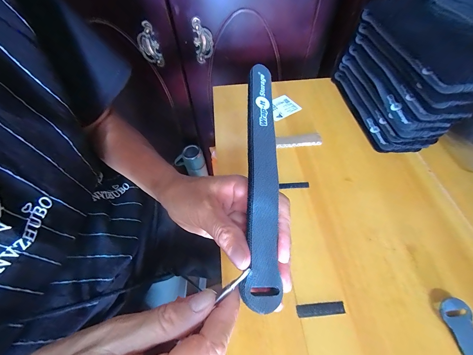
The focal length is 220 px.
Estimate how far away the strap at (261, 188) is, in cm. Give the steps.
Opposite edges: (261, 64), (260, 313)
Real span: about 19.4 cm
Apparent span = sqrt((261 - 260)^2 + (313 - 64)^2) = 249 px
Depth = focal length * real span / apparent span = 220 * 19.4 / 249 = 17.1 cm
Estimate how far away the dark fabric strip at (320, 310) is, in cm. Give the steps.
Opposite edges: (296, 311), (344, 307)
Real span: about 4.8 cm
Apparent span = sqrt((344 - 296)^2 + (311 - 307)^2) = 48 px
Depth = focal length * real span / apparent span = 220 * 4.8 / 48 = 22.0 cm
